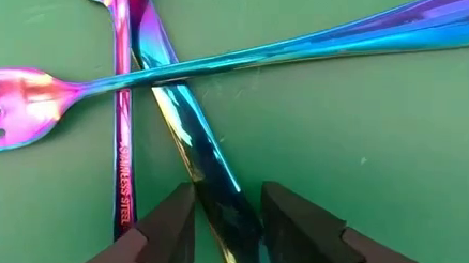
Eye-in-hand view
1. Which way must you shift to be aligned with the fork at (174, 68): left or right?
left
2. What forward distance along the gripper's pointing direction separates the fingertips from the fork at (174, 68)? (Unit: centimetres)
0.7
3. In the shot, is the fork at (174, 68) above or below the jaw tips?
above
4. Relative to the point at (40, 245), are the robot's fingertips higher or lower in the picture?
higher
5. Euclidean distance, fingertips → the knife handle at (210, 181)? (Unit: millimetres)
11
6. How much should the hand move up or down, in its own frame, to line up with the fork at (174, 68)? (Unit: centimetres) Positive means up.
4.1
